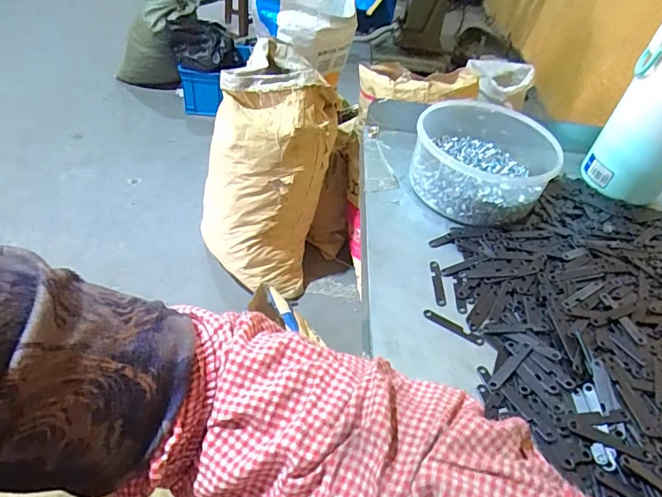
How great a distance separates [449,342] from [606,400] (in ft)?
0.37

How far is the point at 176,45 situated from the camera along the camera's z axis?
2.20m

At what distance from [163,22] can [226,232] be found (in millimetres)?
1266

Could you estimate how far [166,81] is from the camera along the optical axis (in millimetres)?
2345

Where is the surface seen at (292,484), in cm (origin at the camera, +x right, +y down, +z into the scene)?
(-1.9, 11.9, 23.6)

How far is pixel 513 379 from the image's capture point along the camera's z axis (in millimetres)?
350

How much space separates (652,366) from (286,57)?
129.6 centimetres

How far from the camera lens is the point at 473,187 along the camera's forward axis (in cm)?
47.7

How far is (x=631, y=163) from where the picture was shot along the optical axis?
52.0cm

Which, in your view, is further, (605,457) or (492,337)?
(492,337)

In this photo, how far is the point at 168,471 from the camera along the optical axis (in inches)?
10.23

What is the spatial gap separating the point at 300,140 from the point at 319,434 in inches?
40.50

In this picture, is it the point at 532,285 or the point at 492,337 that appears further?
the point at 532,285

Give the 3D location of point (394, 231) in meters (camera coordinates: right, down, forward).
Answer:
(0.064, -0.018, 0.472)

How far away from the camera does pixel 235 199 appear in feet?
4.15

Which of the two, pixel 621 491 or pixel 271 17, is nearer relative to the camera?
pixel 621 491

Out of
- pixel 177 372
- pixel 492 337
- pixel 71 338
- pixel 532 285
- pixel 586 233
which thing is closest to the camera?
pixel 71 338

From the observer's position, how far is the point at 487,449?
232mm

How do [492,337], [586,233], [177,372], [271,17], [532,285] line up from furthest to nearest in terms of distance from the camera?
1. [271,17]
2. [586,233]
3. [532,285]
4. [492,337]
5. [177,372]

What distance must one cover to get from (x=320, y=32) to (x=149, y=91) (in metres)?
1.19

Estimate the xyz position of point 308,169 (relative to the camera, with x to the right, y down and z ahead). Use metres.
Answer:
(-0.061, -0.211, 1.257)

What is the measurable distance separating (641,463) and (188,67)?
227.8 centimetres

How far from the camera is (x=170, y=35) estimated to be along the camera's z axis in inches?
83.34
